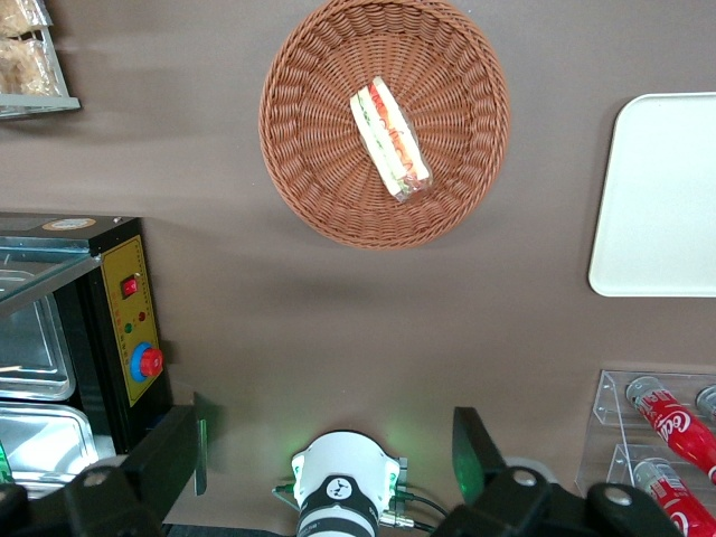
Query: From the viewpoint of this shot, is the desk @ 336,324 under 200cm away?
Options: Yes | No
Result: Yes
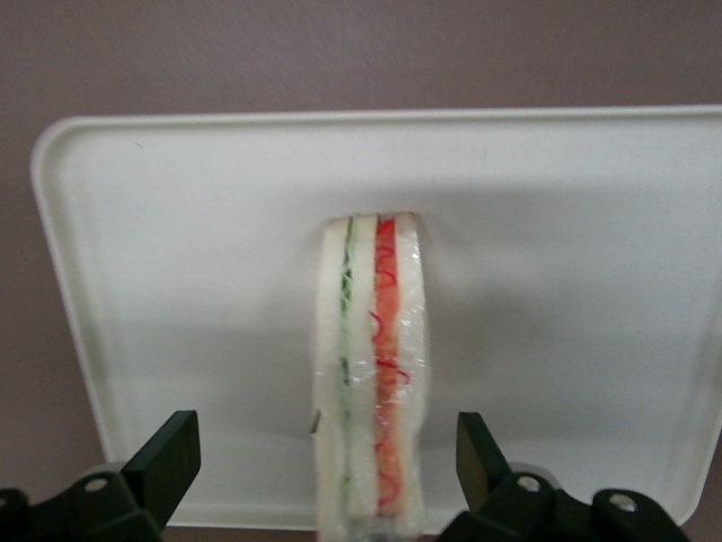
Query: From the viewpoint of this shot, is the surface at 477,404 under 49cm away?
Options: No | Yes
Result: Yes
